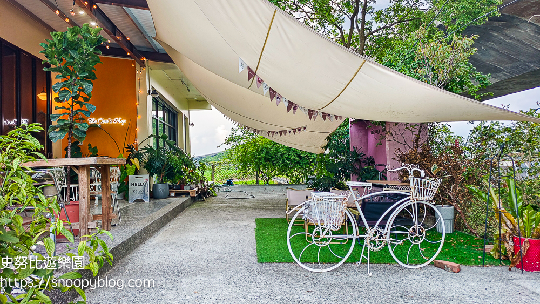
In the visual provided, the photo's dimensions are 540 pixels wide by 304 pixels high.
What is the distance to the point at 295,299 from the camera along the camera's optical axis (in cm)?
208

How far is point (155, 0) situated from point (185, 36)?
427 mm

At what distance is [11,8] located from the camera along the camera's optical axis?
4.70m

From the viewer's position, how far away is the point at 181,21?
297cm

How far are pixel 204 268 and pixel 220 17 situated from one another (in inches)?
83.8

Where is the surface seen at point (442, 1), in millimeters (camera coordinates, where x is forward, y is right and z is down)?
(7395, 4177, -3648)

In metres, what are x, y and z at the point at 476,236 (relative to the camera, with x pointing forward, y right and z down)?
(3.69, 2.49, 1.02)

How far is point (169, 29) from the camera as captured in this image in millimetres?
3416

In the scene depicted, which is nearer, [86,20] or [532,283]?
[532,283]

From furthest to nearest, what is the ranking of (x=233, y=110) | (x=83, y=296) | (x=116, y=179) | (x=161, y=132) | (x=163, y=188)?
(x=161, y=132)
(x=163, y=188)
(x=233, y=110)
(x=116, y=179)
(x=83, y=296)

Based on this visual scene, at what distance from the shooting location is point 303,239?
367 centimetres

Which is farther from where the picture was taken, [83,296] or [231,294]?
[231,294]

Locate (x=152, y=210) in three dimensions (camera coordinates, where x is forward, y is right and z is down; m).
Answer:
(4.85, -1.87, 0.94)

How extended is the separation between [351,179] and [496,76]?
231 inches

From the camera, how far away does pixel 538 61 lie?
7910 millimetres

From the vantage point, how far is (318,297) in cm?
211

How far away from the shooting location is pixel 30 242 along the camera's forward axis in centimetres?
133

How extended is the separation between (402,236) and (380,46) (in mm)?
6850

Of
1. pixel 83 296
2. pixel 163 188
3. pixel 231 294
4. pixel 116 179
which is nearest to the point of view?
pixel 83 296

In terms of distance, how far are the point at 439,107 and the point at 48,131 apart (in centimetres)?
365

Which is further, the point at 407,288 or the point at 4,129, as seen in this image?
the point at 4,129

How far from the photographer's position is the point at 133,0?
4566 millimetres

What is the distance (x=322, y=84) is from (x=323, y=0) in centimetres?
684
